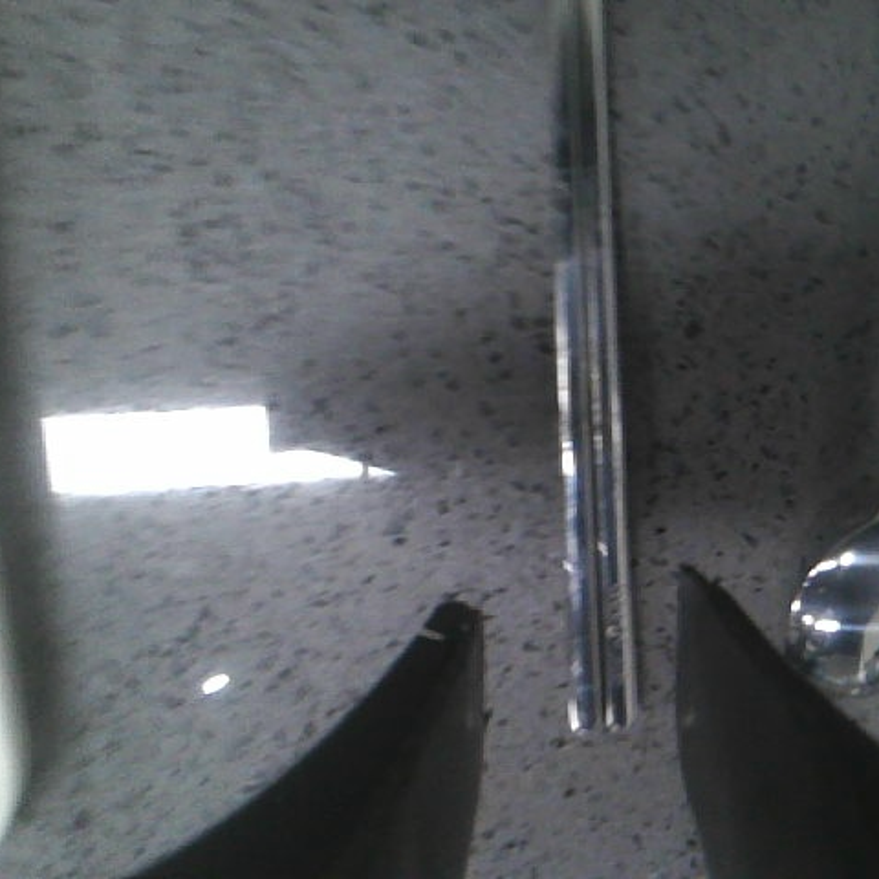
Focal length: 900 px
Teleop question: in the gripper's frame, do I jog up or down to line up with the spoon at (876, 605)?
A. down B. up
A. down

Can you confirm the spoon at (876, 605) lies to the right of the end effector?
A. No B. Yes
B. Yes

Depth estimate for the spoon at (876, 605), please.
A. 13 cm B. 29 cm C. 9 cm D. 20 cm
D. 20 cm

